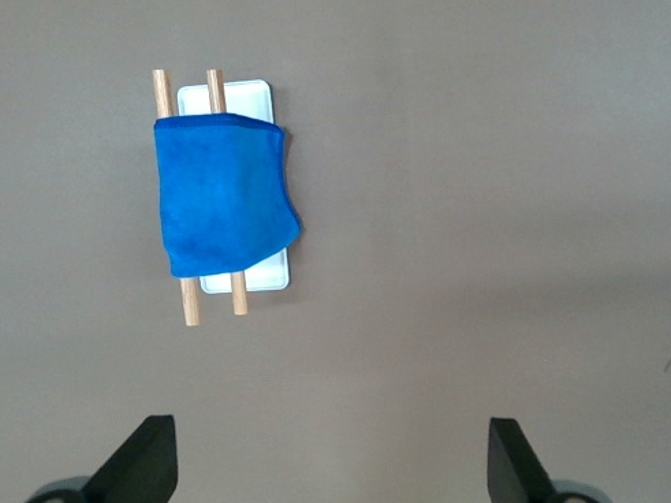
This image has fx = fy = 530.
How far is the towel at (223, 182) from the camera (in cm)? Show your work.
Real span: about 15.0 cm
Opposite edges: (214, 113), (236, 270)
Span in the image = sqrt((236 - 214)^2 + (270 - 113)^2) = 159 px
Distance = focal length * real span / span in the image = 530 * 15.0 / 159 = 50.0 cm
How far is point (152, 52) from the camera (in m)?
0.602
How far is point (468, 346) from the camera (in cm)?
63.9
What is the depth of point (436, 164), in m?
0.607
